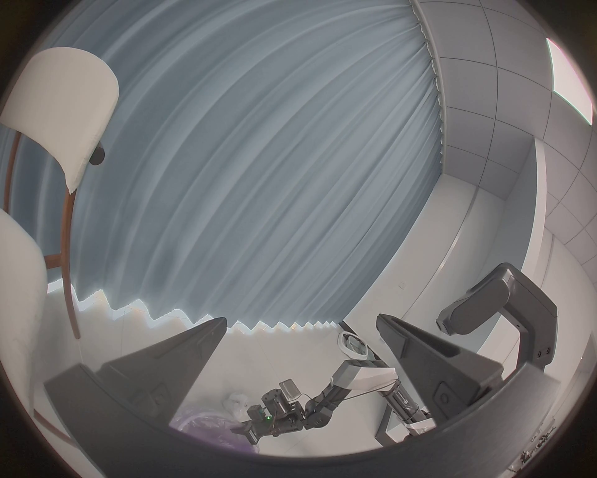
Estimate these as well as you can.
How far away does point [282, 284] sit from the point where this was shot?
Depth: 0.935 m.
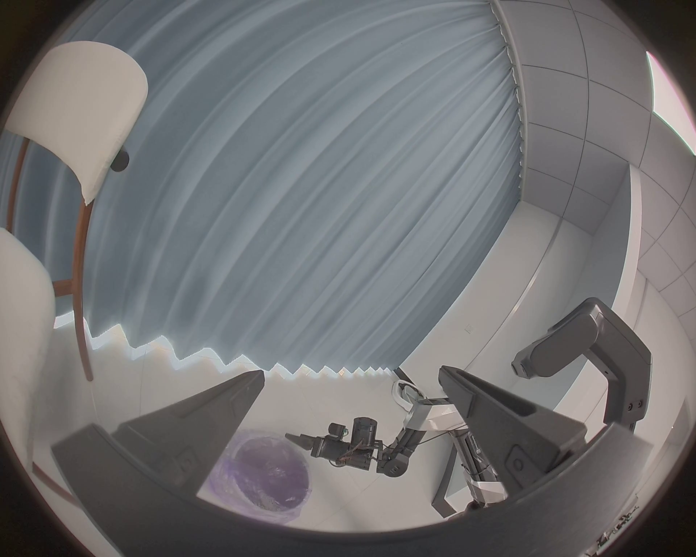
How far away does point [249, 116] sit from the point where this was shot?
Depth: 0.362 m.
